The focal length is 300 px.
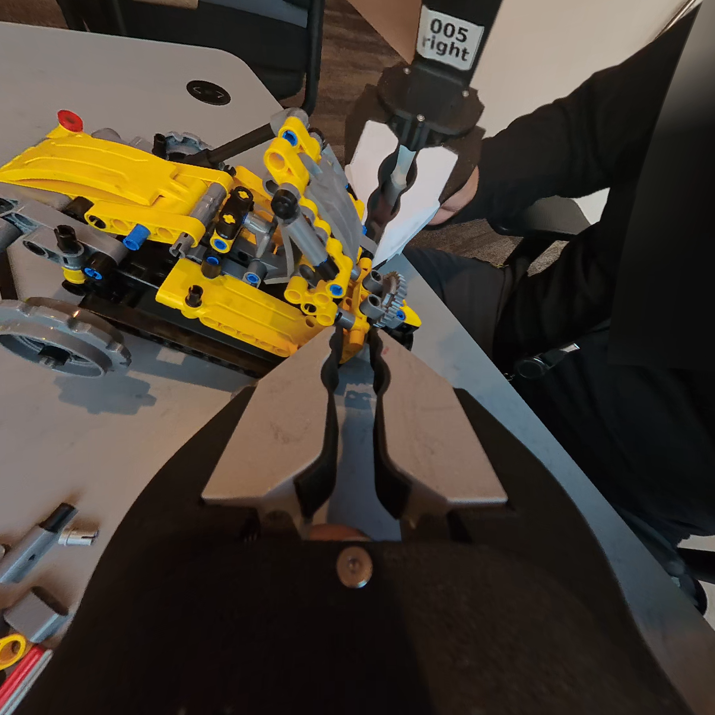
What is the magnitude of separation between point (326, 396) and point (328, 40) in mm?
3120

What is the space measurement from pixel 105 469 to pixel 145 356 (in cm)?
5.4

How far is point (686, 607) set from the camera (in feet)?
0.617

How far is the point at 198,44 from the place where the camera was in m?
0.678

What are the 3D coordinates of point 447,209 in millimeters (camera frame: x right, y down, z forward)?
(84, -138, 280)

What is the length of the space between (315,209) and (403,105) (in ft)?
0.492

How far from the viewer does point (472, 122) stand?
20.0 centimetres

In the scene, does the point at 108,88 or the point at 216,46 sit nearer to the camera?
the point at 108,88

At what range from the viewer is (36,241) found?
0.100m

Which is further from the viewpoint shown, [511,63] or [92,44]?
[511,63]

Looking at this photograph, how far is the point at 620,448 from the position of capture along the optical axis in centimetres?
28.5

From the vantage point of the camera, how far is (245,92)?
0.940 ft

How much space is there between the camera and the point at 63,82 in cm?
21.5

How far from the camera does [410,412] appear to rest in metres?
0.086

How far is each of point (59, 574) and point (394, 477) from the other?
133mm

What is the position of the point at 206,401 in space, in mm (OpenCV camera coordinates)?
(-76, 22, 151)

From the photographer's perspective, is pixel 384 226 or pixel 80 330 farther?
pixel 384 226

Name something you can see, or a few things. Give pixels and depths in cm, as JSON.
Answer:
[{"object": "toy car", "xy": [216, 247], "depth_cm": 11.2}, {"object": "grey table", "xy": [116, 425], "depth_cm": 13.4}]
